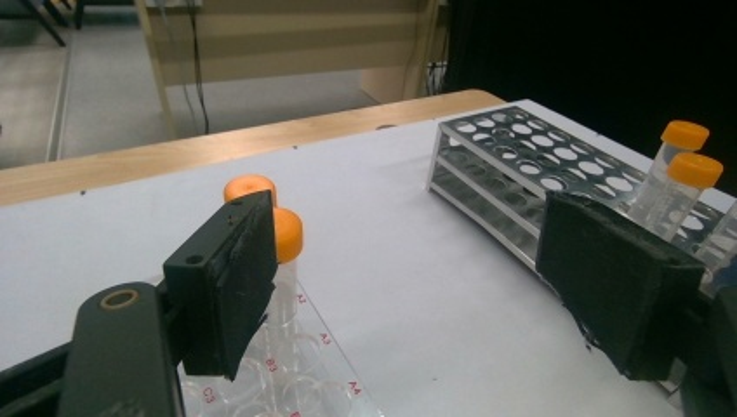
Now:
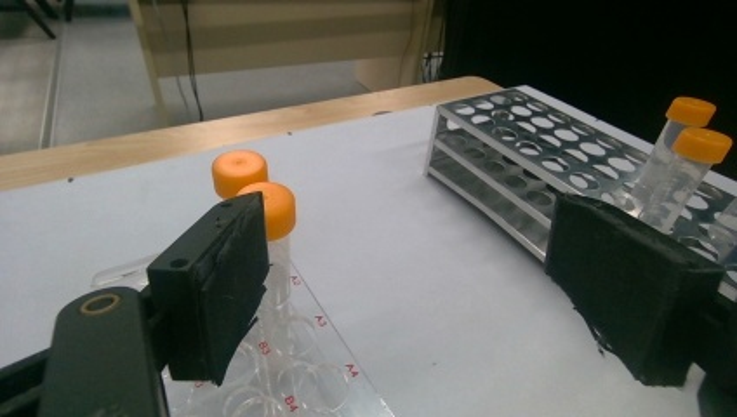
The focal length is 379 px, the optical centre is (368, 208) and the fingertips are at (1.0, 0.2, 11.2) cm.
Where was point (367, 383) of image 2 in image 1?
[369, 399]
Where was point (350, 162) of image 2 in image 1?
[354, 177]
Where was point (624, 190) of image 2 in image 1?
[621, 208]
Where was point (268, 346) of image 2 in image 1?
[275, 363]
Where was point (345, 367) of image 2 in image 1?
[348, 384]
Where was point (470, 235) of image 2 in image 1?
[470, 251]
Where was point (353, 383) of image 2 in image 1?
[356, 400]
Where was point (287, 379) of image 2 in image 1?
[292, 393]
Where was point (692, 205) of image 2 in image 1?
[688, 226]
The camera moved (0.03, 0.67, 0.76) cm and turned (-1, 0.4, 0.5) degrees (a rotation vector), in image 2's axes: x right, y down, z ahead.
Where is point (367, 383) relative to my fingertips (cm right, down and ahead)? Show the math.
Match in image 1: (369, 399)
Lens distortion: small
Without the rotation = (369, 399) rotated by (1, -0.4, -0.5) degrees = (368, 391)
Parallax in y = 391 - 383 = 8 px, too small to triangulate
Depth ≈ 13.5 cm
Right of the camera = (x - centre x) × depth / focal length = (367 - 368) × 13.5 / 379 = 0.0 cm
Down from the camera = (y - centre y) × depth / focal length = (383 - 208) × 13.5 / 379 = 6.2 cm
From the fingertips = (right, down, depth) - fingertips = (0.0, 6.2, 13.5) - (1.0, 0.2, 11.2) = (-1.0, 6.0, 2.3) cm
Would closing now pinch that exact spot? no
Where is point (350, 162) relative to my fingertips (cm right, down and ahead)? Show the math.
Match in image 1: (354, 177)
Lens distortion: small
Without the rotation = (354, 177) rotated by (1, -0.4, -0.5) degrees = (351, 170)
Parallax in y = 170 - 162 = 8 px, too small to triangulate
Depth ≈ 37.4 cm
Right of the camera = (x - centre x) × depth / focal length = (350 - 368) × 37.4 / 379 = -1.8 cm
Down from the camera = (y - centre y) × depth / focal length = (162 - 208) × 37.4 / 379 = -4.5 cm
From the fingertips = (right, down, depth) - fingertips = (-1.8, -4.5, 37.4) - (1.0, 0.2, 11.2) = (-2.8, -4.7, 26.2) cm
Would closing now pinch that exact spot? no
